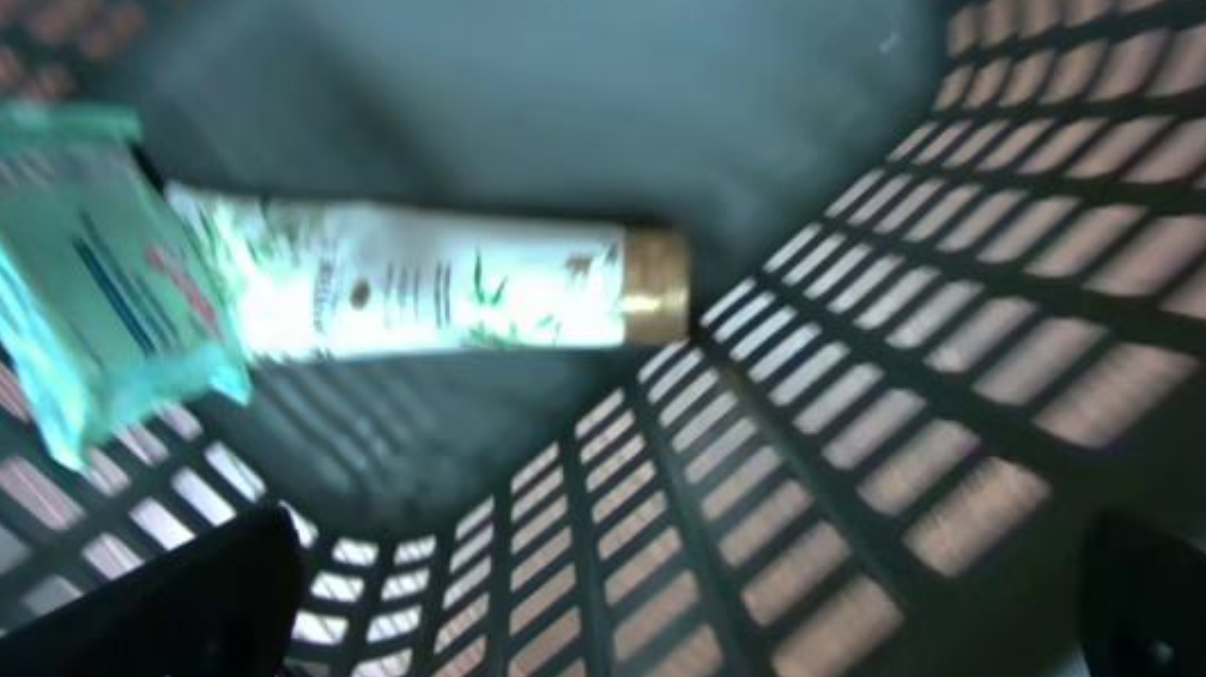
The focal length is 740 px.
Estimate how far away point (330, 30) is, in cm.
30.1
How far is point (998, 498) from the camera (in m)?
0.150
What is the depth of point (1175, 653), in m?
0.076
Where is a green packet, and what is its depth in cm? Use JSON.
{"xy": [73, 260], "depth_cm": 24.9}
